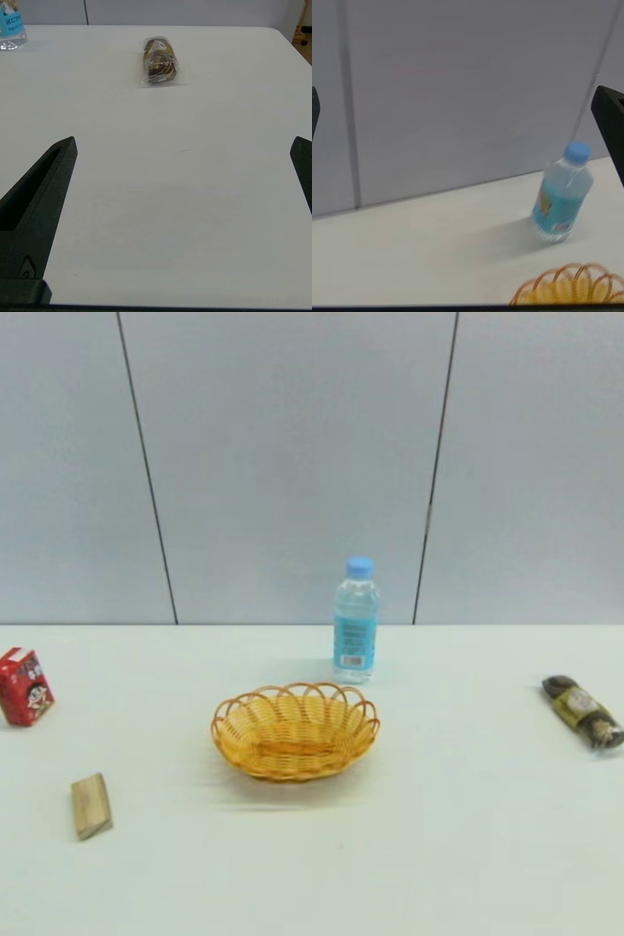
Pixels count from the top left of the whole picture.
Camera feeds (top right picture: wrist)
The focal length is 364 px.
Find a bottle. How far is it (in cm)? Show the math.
Pixel: (562, 199)
Edges: (542, 181), (583, 200)
Span in pixels = sqrt((583 - 542)**2 + (200 - 181)**2) = 45 px
Actual span ~ 6.1 cm
Distance from the camera = focal length * actual span / span in pixels = 364 * 6.1 / 45 = 49.3 cm
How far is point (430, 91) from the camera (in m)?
0.520
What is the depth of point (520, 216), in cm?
62.6
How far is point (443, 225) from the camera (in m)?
0.602
